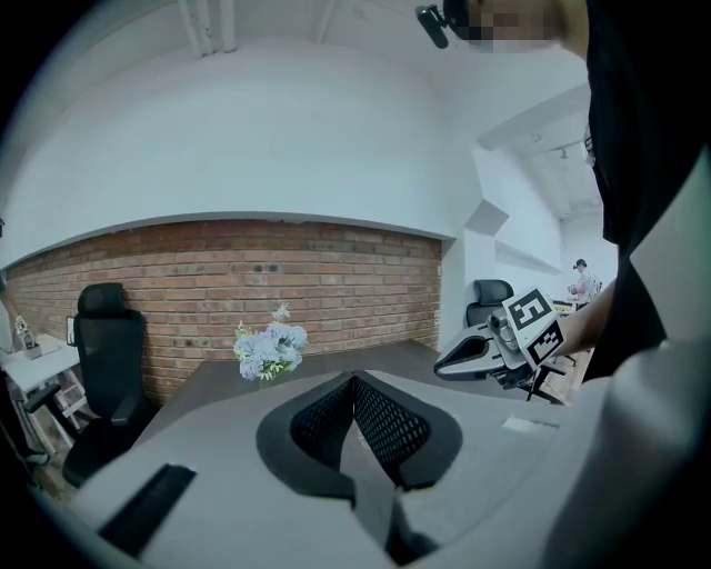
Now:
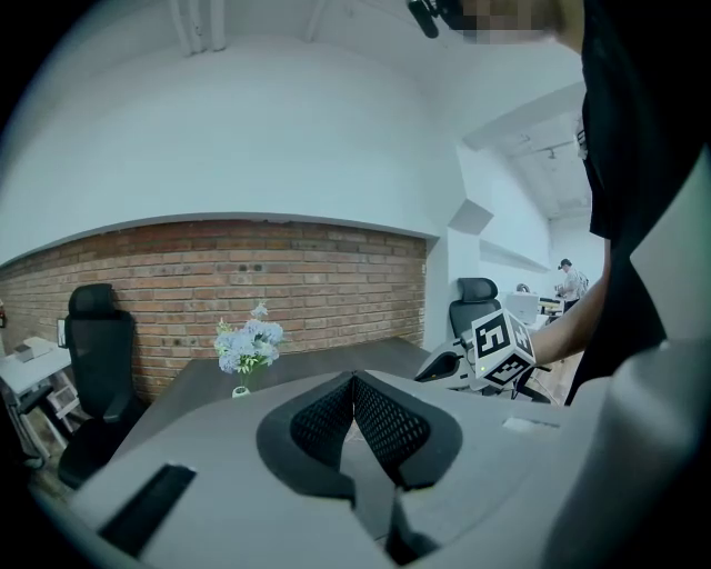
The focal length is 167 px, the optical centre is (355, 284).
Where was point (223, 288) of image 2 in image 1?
[238, 288]
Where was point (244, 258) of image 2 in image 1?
[260, 258]
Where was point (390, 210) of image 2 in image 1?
[407, 211]
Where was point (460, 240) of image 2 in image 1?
[476, 241]
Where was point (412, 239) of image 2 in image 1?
[428, 240]
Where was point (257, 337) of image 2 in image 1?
[280, 341]
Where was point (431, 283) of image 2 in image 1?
[447, 285]
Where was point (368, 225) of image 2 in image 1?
[385, 225]
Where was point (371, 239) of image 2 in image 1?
[387, 240]
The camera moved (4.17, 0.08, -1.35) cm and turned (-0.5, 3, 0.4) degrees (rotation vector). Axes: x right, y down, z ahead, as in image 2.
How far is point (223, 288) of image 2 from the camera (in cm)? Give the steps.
Same point in image 1: (238, 288)
Lens distortion: too large to triangulate
Estimated depth ≈ 67.0 cm
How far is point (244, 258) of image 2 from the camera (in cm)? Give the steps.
Same point in image 1: (260, 258)
Lens distortion: too large to triangulate
Estimated depth ≈ 70.6 cm
